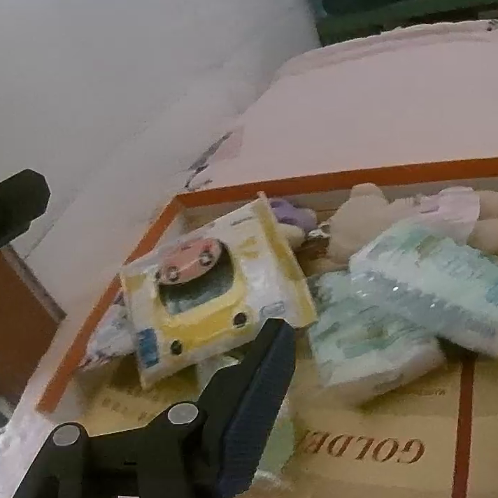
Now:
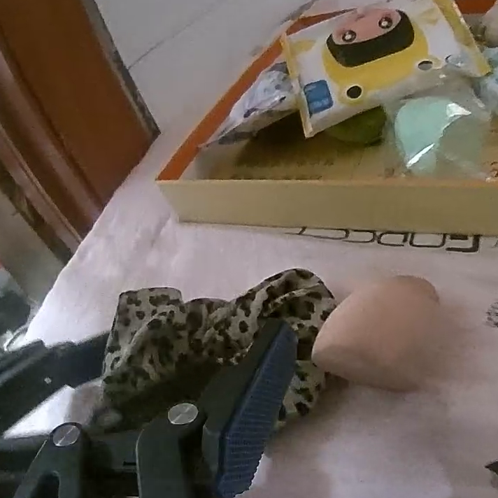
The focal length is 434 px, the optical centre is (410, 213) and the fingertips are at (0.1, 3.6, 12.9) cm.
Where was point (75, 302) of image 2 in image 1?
[0, 495]
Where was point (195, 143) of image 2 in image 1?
[70, 365]
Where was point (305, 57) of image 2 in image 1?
[137, 297]
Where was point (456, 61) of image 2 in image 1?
[272, 313]
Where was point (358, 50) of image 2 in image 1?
[181, 292]
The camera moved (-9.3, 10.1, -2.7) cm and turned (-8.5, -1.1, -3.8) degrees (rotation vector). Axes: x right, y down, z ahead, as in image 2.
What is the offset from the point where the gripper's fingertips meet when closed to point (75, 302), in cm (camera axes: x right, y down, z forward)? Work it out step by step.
Match in image 1: (0, 495)
Lens distortion: too large to triangulate
Depth ≈ 21.2 cm
Right of the camera ≈ -21.5 cm
Down from the camera ≈ 5.7 cm
From the fingertips = (right, down, depth) − fingertips = (-21.5, 5.7, 21.2) − (0.1, 3.6, 12.9) = (-21.6, 2.1, 8.3) cm
If I closed now, would that point be between the fingertips? no
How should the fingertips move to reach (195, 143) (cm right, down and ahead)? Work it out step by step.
Match in image 1: (70, 365)
Lens distortion: too large to triangulate
Depth ≈ 25.6 cm
Right of the camera ≈ -14.0 cm
Down from the camera ≈ -4.6 cm
From the fingertips = (right, down, depth) − fingertips = (-14.0, -4.6, 25.6) − (0.1, 3.6, 12.9) = (-14.1, -8.2, 12.7) cm
If I closed now, would that point be between the fingertips? no
